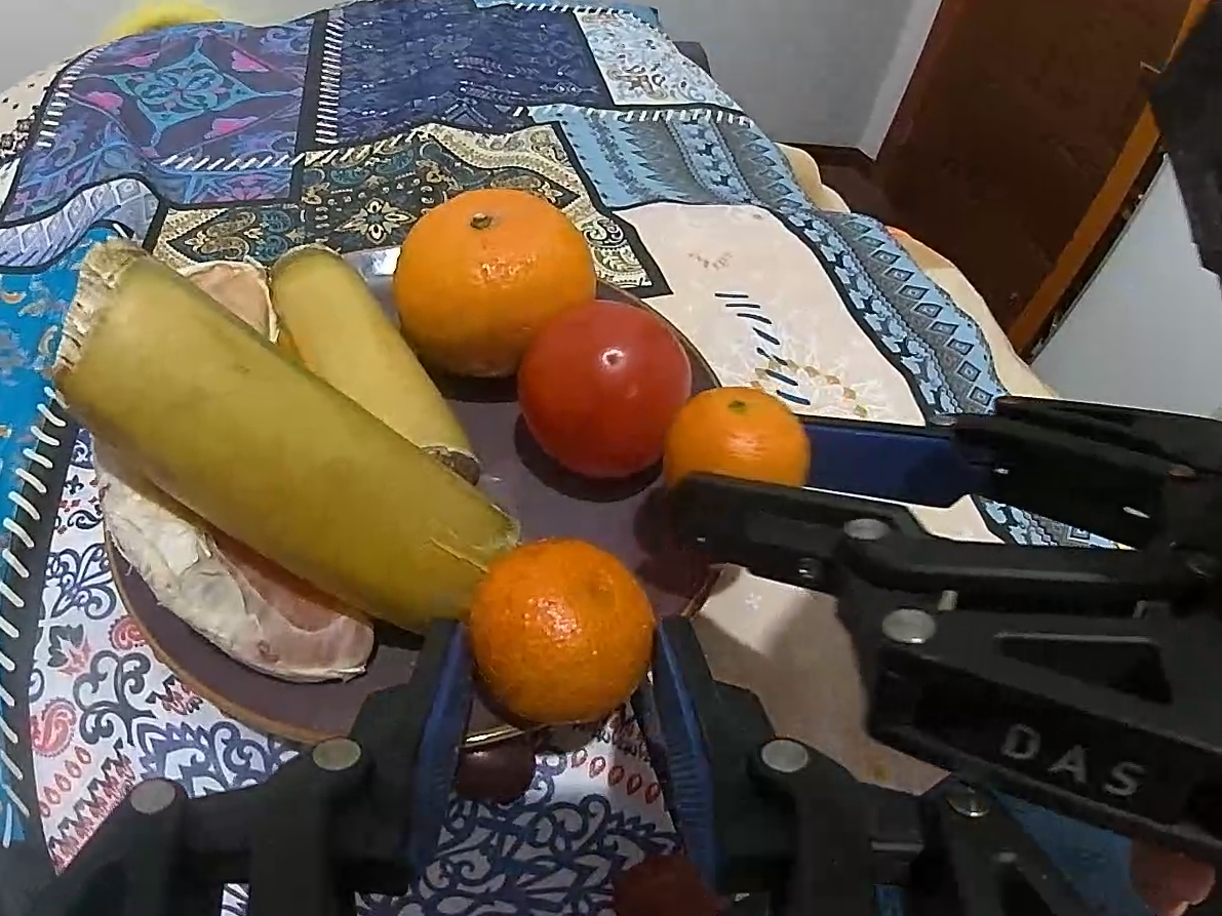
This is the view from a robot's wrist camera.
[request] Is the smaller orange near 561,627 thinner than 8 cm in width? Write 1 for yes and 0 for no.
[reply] 1
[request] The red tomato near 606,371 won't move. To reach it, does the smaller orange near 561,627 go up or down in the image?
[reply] up
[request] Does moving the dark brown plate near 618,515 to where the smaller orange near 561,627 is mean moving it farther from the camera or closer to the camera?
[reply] closer
